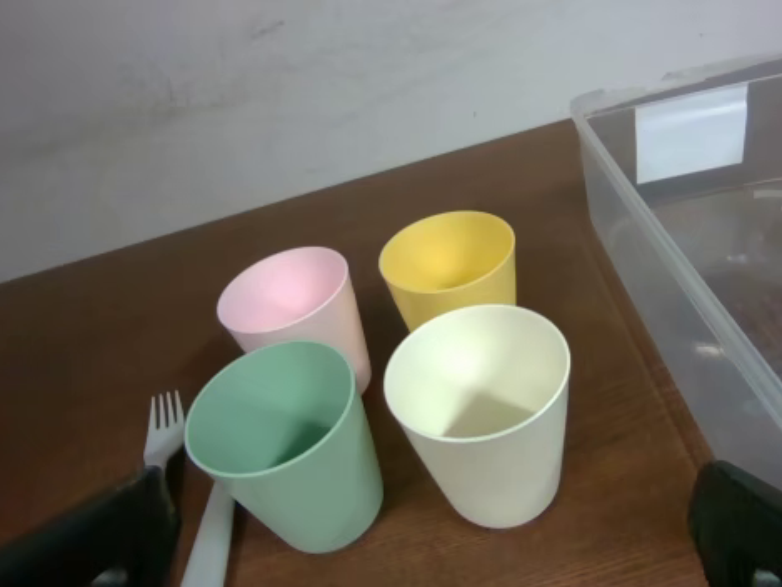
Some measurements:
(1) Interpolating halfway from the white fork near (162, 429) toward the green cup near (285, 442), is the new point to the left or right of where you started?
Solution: right
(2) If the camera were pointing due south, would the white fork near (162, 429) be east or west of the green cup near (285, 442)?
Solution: east
